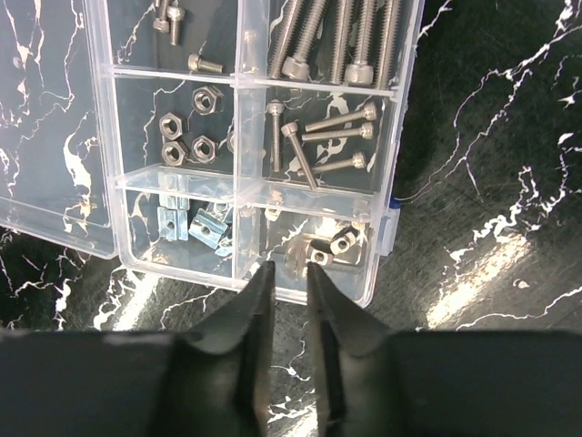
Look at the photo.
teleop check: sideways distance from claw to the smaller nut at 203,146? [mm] 48 millimetres to the left, roughly.
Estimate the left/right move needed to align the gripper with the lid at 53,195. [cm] Around 16 centimetres to the left.
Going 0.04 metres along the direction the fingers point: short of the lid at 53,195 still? yes
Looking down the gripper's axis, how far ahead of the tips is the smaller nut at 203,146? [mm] I'd say 77 millimetres.
